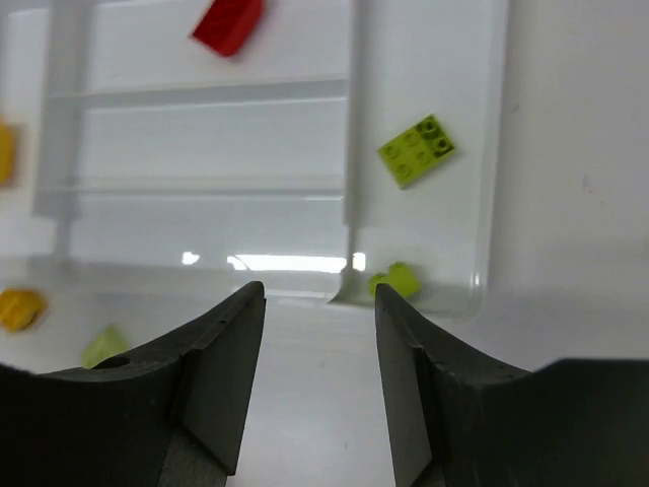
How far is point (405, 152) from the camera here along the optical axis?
0.282 meters

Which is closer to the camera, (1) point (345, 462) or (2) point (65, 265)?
(1) point (345, 462)

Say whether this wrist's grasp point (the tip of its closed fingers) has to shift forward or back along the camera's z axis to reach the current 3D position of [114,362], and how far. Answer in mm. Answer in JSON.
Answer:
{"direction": "back", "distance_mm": 74}

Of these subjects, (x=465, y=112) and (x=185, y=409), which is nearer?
(x=185, y=409)

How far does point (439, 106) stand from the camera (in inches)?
11.74

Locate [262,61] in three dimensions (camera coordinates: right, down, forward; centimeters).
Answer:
(-5.9, -14.8, 32.8)

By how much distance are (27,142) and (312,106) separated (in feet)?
0.919

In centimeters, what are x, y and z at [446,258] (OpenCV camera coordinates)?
(8.3, 1.3, 29.0)

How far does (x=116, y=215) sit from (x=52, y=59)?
0.468 feet

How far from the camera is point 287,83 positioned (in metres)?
0.321

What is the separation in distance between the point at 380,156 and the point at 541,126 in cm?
11.7

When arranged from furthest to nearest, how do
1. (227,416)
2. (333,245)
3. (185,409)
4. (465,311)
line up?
(333,245)
(465,311)
(227,416)
(185,409)

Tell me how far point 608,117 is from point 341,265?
8.52 inches

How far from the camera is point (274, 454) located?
30.9cm

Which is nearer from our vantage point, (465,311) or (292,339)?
(465,311)

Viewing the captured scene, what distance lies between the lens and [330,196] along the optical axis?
0.310 m

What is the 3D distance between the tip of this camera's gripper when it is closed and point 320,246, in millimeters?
160

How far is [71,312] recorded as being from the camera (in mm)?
354

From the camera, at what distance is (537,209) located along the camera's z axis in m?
0.281

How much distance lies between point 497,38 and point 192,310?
319mm

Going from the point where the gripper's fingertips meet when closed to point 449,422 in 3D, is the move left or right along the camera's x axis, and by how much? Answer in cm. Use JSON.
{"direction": "right", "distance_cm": 2.1}

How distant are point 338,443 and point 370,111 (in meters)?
0.255

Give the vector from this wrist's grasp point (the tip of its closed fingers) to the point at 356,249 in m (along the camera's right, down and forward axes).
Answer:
(0.023, -0.013, 0.153)

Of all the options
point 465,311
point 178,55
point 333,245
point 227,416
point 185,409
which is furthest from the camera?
point 178,55

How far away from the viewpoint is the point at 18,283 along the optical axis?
0.360 metres

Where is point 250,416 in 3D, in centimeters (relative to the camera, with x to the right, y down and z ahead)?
(-6.6, 14.0, 31.4)

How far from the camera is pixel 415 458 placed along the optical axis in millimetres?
77
